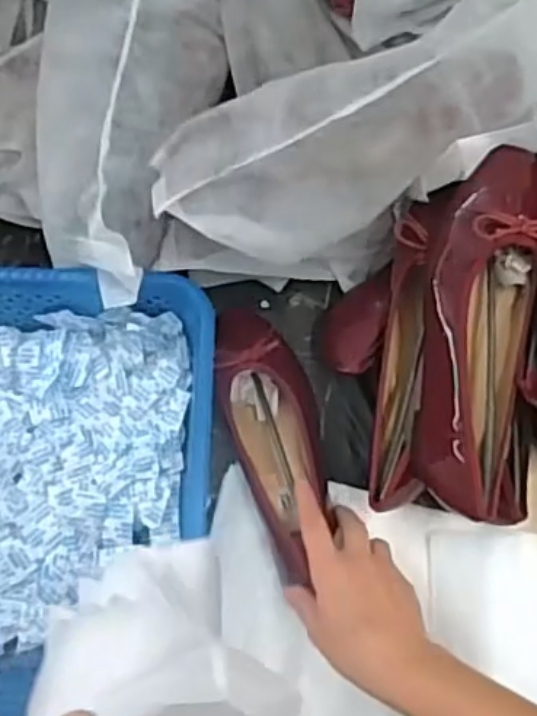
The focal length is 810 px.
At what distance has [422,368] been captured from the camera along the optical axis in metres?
0.60

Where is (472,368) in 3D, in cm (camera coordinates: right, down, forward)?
(14.8, 0.8, 58.1)

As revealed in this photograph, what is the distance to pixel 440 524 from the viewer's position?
0.65 meters

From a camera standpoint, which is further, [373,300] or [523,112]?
[373,300]

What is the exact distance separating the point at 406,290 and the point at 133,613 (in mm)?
336

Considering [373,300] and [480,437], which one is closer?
[480,437]

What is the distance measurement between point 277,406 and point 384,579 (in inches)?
6.89

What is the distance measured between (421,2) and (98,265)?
30.3cm

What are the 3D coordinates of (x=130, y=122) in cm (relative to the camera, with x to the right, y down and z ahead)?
(-9.9, -17.0, 59.9)

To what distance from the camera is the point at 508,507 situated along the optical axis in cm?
58.5

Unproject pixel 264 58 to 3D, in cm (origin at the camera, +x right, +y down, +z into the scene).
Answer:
(-0.3, -21.9, 60.1)

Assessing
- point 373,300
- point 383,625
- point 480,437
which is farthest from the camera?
point 373,300

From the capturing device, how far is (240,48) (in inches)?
23.87

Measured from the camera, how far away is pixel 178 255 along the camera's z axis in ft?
2.23

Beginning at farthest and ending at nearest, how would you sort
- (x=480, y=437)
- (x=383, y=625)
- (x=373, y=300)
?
(x=373, y=300) → (x=480, y=437) → (x=383, y=625)

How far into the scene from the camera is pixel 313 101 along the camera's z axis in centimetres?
54.2

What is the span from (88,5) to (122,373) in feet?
0.94

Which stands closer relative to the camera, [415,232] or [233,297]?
[415,232]

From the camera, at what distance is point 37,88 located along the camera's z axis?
0.62 m

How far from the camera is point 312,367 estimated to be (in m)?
0.70

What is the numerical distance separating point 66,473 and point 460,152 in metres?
0.41

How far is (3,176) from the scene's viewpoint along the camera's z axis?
67.0 centimetres

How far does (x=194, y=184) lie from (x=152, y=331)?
0.15 meters
